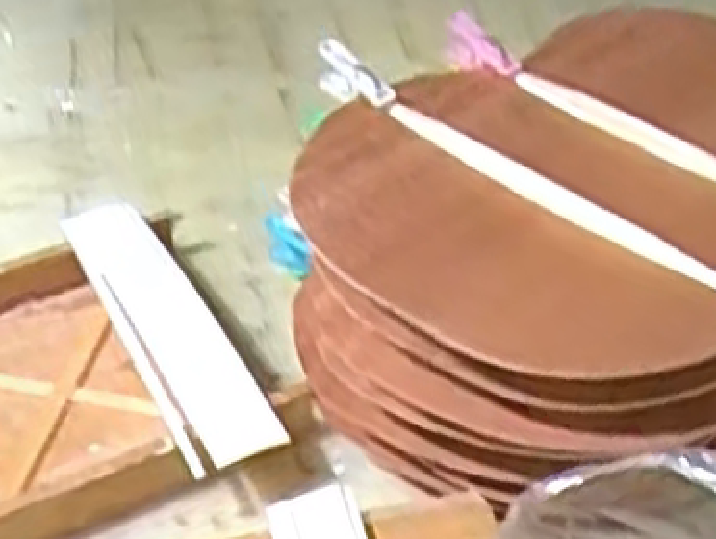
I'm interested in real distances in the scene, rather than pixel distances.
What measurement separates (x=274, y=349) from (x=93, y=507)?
16.2cm

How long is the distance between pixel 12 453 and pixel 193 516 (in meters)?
0.105

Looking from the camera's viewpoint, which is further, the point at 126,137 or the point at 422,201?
the point at 126,137

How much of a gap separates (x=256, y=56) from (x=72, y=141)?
21.3 cm

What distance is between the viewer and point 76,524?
0.695m

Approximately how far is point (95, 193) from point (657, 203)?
0.462 meters

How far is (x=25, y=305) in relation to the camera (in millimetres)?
821

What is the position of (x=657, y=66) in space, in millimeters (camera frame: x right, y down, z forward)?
(166, -113, 712)

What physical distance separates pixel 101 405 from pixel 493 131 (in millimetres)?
279

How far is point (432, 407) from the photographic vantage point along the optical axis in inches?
24.48

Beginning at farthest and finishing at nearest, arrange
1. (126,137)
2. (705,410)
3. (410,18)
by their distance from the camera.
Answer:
(410,18) > (126,137) > (705,410)

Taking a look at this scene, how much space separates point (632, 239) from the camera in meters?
0.612

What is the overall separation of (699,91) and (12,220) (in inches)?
18.10

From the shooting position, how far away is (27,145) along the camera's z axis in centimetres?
97.2

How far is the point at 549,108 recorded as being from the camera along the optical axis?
69.2 cm

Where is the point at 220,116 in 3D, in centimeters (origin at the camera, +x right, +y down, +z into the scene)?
(-10.7, -12.0, 102.8)

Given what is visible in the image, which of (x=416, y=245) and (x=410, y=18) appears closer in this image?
(x=416, y=245)

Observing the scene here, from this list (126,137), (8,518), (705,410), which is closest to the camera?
(705,410)

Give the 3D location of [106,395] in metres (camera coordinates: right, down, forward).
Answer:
(-0.145, 0.072, 0.775)

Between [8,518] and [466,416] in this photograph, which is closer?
[466,416]

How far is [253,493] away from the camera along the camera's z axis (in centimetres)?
72.1

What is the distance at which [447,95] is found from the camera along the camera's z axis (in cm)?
70.2

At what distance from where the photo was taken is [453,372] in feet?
1.942
